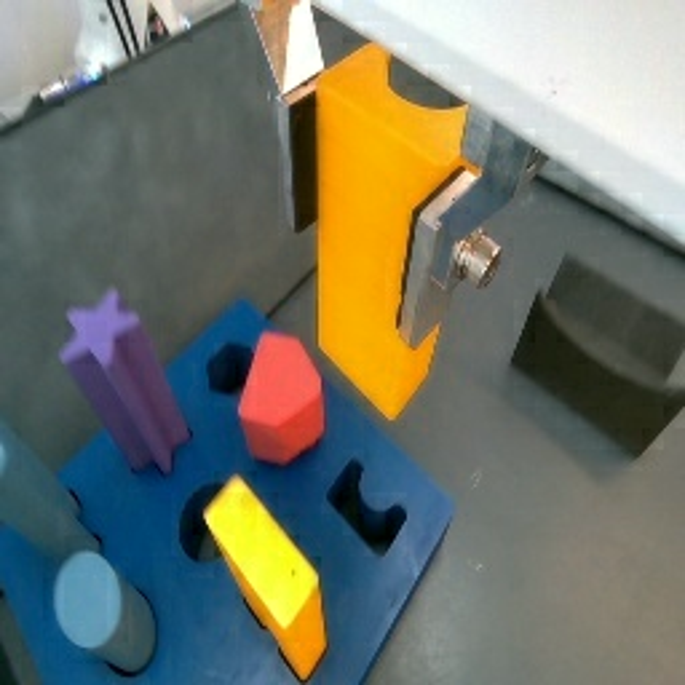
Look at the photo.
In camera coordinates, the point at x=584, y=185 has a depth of 50.5 centimeters.
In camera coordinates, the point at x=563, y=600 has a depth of 30.5 centimeters.
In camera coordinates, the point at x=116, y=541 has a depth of 28.1 centimeters.
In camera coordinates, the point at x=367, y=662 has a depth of 24.6 centimeters.
